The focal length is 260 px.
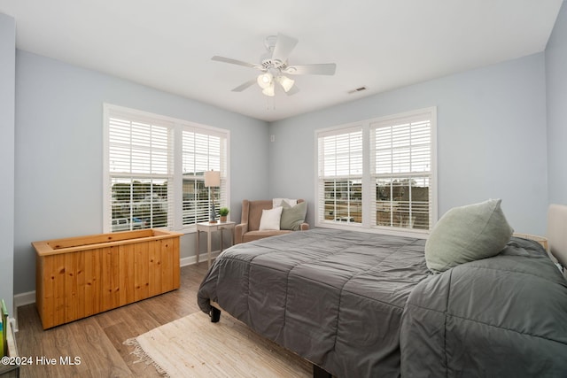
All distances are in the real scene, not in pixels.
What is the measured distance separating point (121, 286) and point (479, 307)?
3023 mm

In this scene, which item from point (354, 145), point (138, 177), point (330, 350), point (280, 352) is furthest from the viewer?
point (354, 145)

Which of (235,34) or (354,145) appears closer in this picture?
(235,34)

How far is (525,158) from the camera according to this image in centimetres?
284

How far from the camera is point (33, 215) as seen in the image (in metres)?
2.75

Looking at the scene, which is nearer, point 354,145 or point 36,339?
point 36,339

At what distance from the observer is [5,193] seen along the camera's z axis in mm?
2191

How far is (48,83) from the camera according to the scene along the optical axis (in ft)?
9.31

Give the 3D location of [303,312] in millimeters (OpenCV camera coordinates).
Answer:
(123, 761, 1582)

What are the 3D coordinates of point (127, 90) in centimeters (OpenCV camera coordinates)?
(-210, -132, 343)

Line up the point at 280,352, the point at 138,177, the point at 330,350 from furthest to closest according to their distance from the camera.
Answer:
the point at 138,177 > the point at 280,352 > the point at 330,350

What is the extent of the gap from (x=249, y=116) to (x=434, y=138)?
325 cm

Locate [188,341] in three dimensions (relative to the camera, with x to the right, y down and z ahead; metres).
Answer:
(-0.76, 1.22, 2.05)

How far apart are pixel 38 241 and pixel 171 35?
102 inches

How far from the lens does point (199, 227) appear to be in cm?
401

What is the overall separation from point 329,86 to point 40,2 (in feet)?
9.90

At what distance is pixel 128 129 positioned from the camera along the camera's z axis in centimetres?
348

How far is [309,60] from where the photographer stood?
9.46 feet

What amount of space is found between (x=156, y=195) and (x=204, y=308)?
2122 millimetres

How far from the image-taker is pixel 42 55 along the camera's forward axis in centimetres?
280

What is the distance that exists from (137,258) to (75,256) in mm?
550

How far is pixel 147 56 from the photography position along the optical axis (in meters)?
2.82

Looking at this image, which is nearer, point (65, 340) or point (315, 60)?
point (65, 340)
